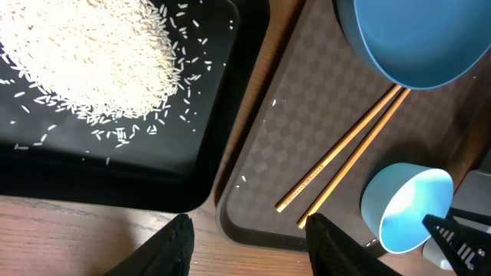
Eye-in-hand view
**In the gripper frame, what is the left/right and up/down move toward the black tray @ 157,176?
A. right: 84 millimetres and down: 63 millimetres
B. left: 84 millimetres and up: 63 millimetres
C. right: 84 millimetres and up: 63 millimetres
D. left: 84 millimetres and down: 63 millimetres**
D

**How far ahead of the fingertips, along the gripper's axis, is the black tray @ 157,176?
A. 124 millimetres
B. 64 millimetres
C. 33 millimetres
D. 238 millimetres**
A

